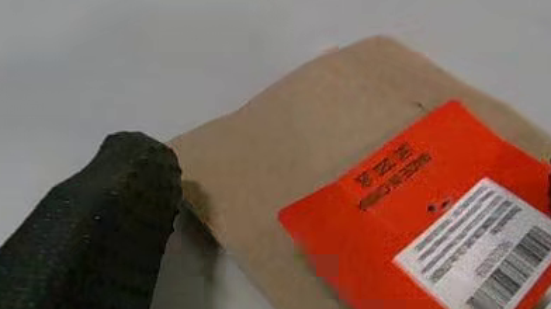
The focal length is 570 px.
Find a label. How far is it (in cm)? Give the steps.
Position in the image: (487, 252)
Endpoints: (443, 216), (527, 289)
Span in pixels = √((527 - 443)² + (289 - 216)²) = 111 px
True span ≈ 2.0 cm
Depth = focal length × true span / span in pixels = 570 × 2.0 / 111 = 10.3 cm
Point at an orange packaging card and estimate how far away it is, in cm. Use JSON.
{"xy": [437, 239], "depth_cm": 10.2}
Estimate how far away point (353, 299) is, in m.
0.095
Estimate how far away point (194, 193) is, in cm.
11.4
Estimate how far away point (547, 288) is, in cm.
9.3
